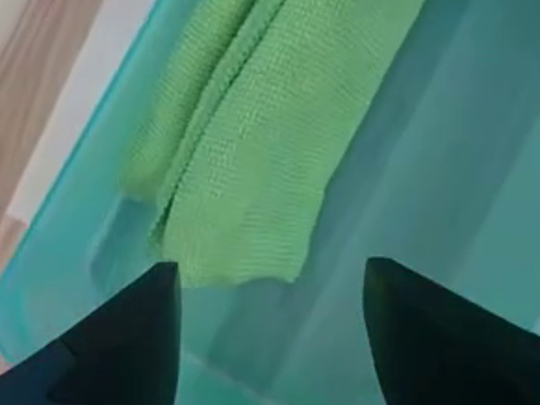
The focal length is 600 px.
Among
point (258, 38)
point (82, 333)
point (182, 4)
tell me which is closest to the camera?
point (82, 333)

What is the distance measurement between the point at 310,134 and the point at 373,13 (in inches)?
1.65

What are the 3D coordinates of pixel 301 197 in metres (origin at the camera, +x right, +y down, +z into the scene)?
(0.010, -0.002, 0.205)

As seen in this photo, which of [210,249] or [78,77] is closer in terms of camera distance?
[210,249]

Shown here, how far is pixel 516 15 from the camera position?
0.237 meters

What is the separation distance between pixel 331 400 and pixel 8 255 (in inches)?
5.67

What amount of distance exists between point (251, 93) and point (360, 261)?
3.66 inches

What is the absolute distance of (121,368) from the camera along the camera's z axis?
0.219 feet

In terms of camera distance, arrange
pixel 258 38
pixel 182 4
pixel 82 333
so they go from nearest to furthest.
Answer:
pixel 82 333, pixel 258 38, pixel 182 4

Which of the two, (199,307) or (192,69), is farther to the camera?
(199,307)

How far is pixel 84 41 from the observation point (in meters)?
0.235

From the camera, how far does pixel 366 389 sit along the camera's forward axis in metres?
0.246

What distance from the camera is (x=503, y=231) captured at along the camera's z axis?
9.55 inches

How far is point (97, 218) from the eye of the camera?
0.785 ft

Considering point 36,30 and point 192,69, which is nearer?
point 192,69

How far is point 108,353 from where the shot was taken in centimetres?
6.9

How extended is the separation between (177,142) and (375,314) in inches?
4.17

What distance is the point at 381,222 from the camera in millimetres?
241

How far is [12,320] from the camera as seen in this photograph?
24.2 cm

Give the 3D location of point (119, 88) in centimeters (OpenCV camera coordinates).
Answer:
(-6.1, -4.6, 23.6)

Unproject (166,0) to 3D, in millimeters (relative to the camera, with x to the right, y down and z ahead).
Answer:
(-42, -80, 234)

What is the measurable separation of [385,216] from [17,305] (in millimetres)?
154

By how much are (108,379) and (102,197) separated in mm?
184
